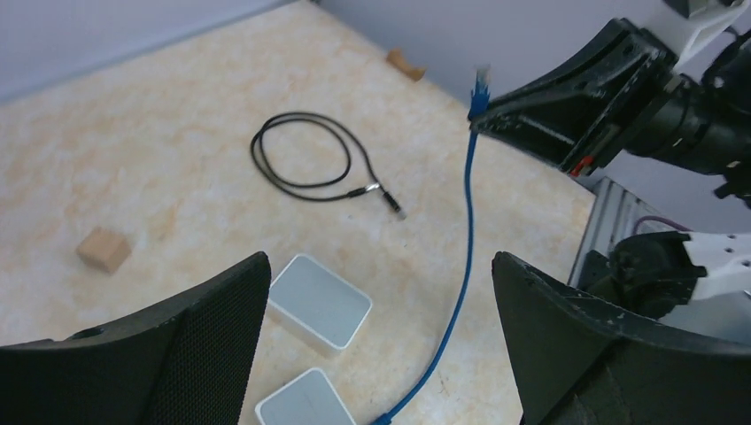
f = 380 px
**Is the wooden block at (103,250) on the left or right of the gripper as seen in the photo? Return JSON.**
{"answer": "left"}

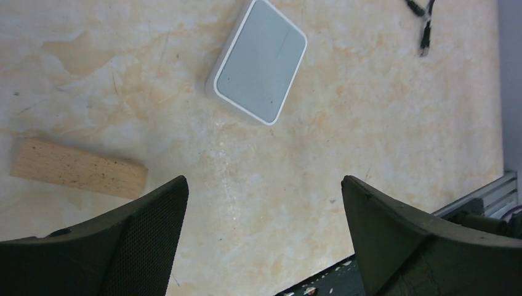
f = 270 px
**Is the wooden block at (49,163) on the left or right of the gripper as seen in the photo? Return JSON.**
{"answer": "left"}

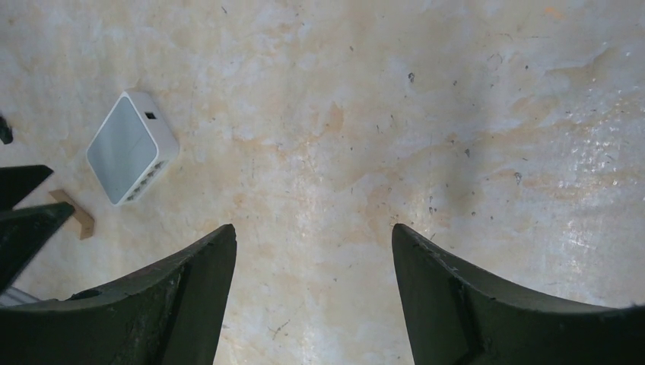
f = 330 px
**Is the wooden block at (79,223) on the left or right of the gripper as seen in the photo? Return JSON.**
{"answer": "left"}

